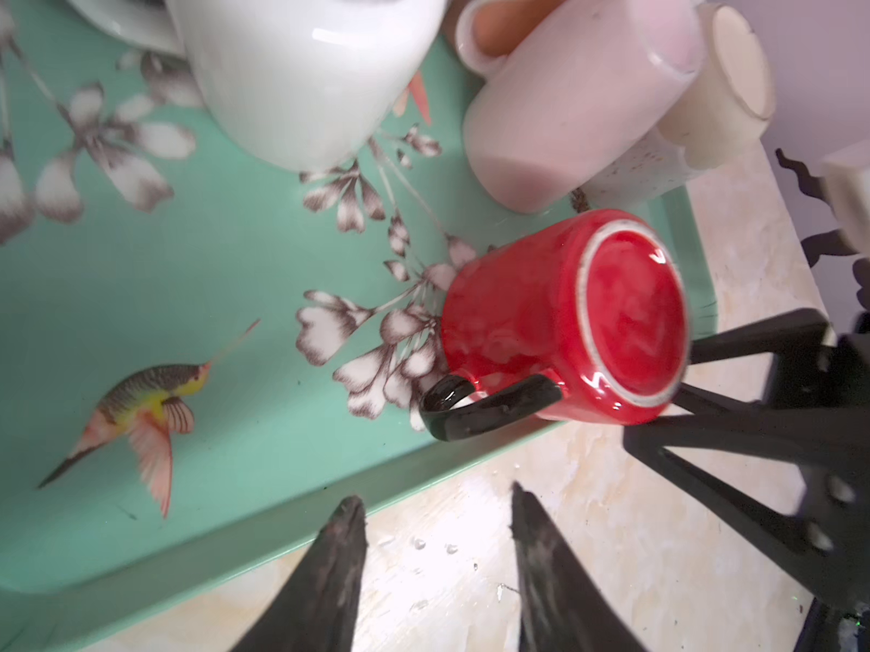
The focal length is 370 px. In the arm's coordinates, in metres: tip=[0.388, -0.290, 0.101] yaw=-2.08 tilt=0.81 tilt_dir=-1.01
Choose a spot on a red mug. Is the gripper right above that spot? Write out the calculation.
Red mug: pixel (565, 322)
Where the gripper would land: (351, 468)
Gap right in the image ≈ 0.055 m
Gap up in the image ≈ 0.055 m
Image right, in the arm's axes = (cos(yaw), sin(yaw)) = (cos(-2.08), sin(-2.08)) = (-0.487, -0.873)
Image up, in the arm's axes = (-sin(yaw), cos(yaw)) = (0.873, -0.487)
Move = gap right × image right + gap up × image up = 0.055 × (-0.487, -0.873) + 0.055 × (0.873, -0.487) = (0.021, -0.075) m
Target = tip + move = (0.388, -0.290) + (0.021, -0.075) = (0.409, -0.365) m
Distance to move = √(0.021² + (-0.075)²) = 0.078 m
Lined up (within 0.02 m)? 0.078 ≥ 0.02, so no
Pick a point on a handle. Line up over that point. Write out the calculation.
Handle: pixel (535, 392)
Where the gripper would land: (351, 468)
Gap right in the image ≈ 0.048 m
Gap up in the image ≈ 0.031 m
Image right, in the arm's axes = (cos(yaw), sin(yaw)) = (cos(-2.08), sin(-2.08)) = (-0.487, -0.873)
Image up, in the arm's axes = (-sin(yaw), cos(yaw)) = (0.873, -0.487)
Move = gap right × image right + gap up × image up = 0.048 × (-0.487, -0.873) + 0.031 × (0.873, -0.487) = (0.004, -0.057) m
Target = tip + move = (0.388, -0.290) + (0.004, -0.057) = (0.392, -0.347) m
Distance to move = √(0.004² + (-0.057)²) = 0.057 m
Lined up before the move (within 0.02 m)? 0.057 ≥ 0.02, so no
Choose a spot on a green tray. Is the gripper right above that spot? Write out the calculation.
Green tray: pixel (130, 283)
Where the gripper would land: (351, 468)
Gap right in the image ≈ -0.092 m
Gap up in the image ≈ 0.071 m
Image right, in the arm's axes = (cos(yaw), sin(yaw)) = (cos(-2.08), sin(-2.08)) = (-0.487, -0.873)
Image up, in the arm's axes = (-sin(yaw), cos(yaw)) = (0.873, -0.487)
Move = gap right × image right + gap up × image up = -0.092 × (-0.487, -0.873) + 0.071 × (0.873, -0.487) = (0.107, 0.046) m
Target = tip + move = (0.388, -0.290) + (0.107, 0.046) = (0.495, -0.244) m
Distance to move = √(0.107² + 0.046²) = 0.116 m
Lined up (within 0.02 m)? 0.116 ≥ 0.02, so no
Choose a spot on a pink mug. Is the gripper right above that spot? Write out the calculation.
Pink mug: pixel (572, 98)
Where the gripper would land: (351, 468)
Gap right in the image ≈ 0.078 m
Gap up in the image ≈ 0.159 m
Image right, in the arm's axes = (cos(yaw), sin(yaw)) = (cos(-2.08), sin(-2.08)) = (-0.487, -0.873)
Image up, in the arm's axes = (-sin(yaw), cos(yaw)) = (0.873, -0.487)
Move = gap right × image right + gap up × image up = 0.078 × (-0.487, -0.873) + 0.159 × (0.873, -0.487) = (0.101, -0.146) m
Target = tip + move = (0.388, -0.290) + (0.101, -0.146) = (0.489, -0.436) m
Distance to move = √(0.101² + (-0.146)²) = 0.178 m
Lined up (within 0.02 m)? 0.178 ≥ 0.02, so no
